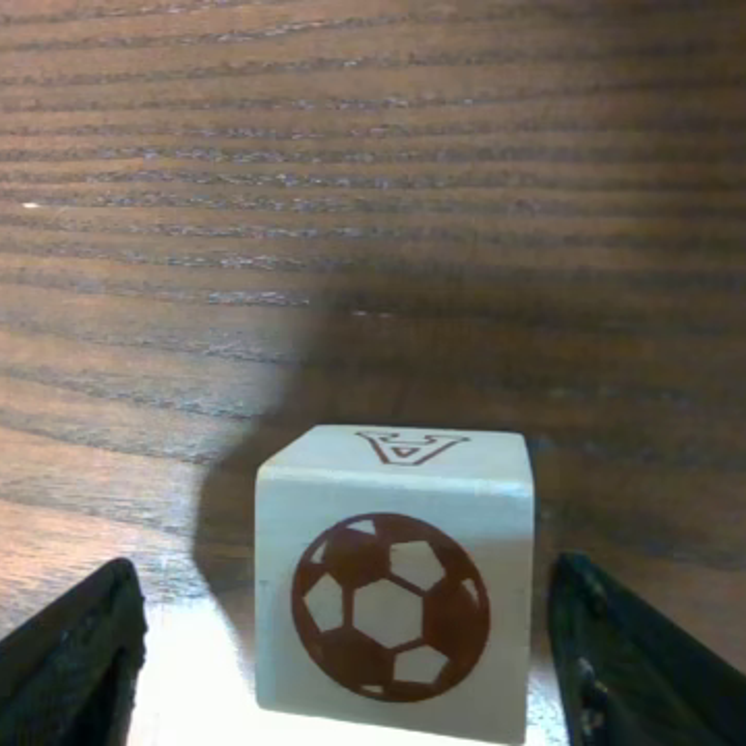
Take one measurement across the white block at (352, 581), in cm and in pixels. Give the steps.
Physical size: about 3.0 cm
Opposite edges: (255, 578), (528, 588)
Size in pixels = sqrt((528 - 255)^2 + (588 - 578)^2) = 273 px
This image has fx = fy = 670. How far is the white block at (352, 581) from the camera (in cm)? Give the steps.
Distance = focal length * physical size / size in pixels = 670 * 3.0 / 273 = 7.4 cm
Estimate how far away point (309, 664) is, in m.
0.075
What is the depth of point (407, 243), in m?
0.099
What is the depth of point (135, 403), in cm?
11.1
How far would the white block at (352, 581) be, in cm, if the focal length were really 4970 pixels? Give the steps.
Distance = focal length * physical size / size in pixels = 4970 * 3.0 / 273 = 54.6 cm
